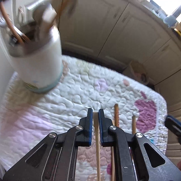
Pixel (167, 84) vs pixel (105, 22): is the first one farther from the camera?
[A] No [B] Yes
B
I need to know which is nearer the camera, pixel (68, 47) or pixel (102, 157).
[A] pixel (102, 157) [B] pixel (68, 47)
A
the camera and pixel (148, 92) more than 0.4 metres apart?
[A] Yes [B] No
B
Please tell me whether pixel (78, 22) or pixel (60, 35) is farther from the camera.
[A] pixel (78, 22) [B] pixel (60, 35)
B
